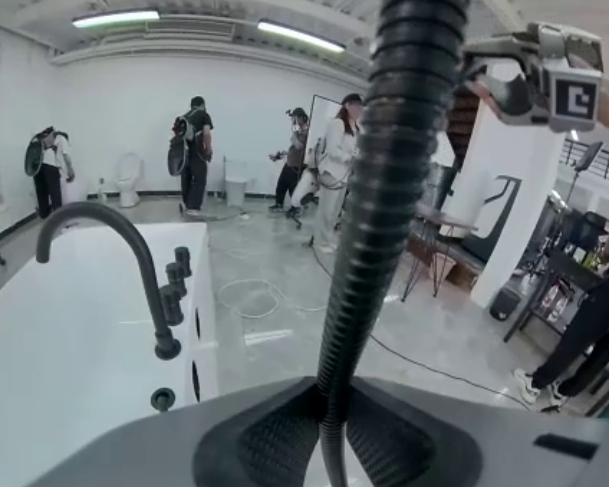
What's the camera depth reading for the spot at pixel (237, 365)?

3 feet.

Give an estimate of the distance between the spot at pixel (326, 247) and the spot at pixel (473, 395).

6 feet.

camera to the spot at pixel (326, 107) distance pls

9 feet.

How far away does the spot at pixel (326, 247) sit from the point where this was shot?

8 feet.

